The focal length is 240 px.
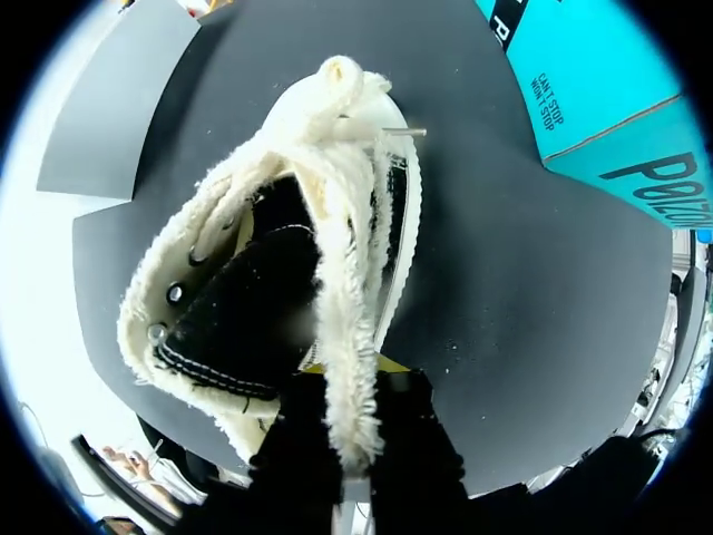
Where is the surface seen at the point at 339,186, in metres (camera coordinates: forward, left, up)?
(0.070, 0.006, 0.025)

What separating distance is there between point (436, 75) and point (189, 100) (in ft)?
0.776

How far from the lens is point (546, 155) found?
0.115 m

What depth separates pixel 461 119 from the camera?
0.130 m

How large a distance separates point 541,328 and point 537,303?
0.88 inches

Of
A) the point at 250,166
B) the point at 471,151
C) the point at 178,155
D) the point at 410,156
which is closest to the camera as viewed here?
the point at 250,166

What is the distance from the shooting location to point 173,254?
0.064 meters

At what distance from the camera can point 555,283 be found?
0.434 ft

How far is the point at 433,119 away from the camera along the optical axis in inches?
5.22

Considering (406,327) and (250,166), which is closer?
(250,166)

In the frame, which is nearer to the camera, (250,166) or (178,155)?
(250,166)

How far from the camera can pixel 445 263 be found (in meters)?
0.140

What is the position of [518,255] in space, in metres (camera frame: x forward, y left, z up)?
(0.134, -0.110, 0.007)

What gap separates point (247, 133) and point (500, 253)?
20.4cm

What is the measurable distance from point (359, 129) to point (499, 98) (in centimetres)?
14.1

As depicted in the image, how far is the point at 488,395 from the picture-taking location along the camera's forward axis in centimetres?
14.3

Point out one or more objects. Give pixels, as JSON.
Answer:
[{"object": "shoe", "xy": [257, 289]}]

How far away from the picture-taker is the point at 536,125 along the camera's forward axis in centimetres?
11.6
